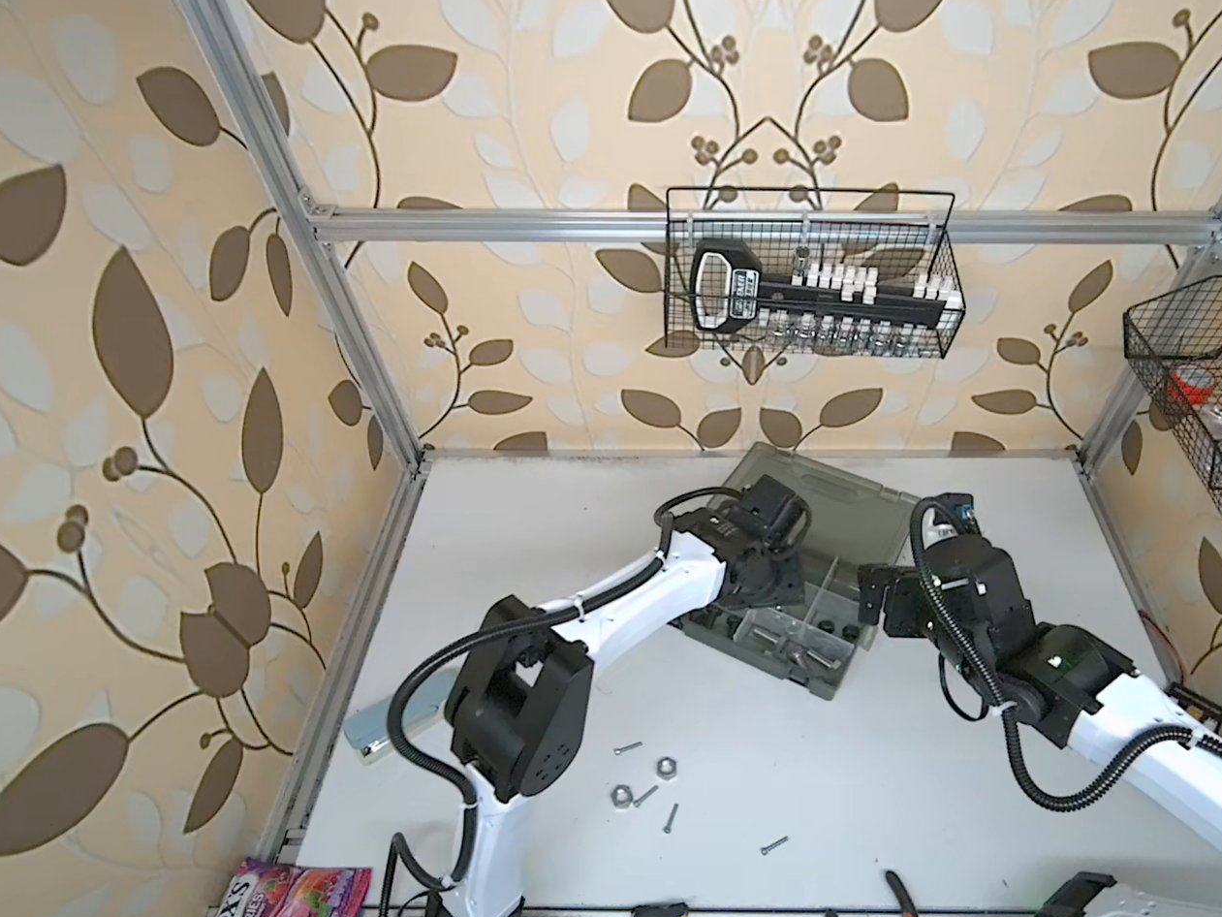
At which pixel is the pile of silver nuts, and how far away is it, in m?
(666, 767), 0.886 m
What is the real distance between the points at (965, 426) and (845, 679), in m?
0.531
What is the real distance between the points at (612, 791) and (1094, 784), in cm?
55.9
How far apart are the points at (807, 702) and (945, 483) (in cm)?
46.5
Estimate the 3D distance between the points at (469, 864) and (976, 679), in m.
0.444
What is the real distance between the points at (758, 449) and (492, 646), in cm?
78.3
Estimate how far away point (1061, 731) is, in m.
0.526
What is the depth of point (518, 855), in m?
0.626
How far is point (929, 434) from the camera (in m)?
1.231
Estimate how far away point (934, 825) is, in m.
0.847
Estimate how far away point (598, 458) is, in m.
1.229
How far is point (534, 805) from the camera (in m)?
0.591
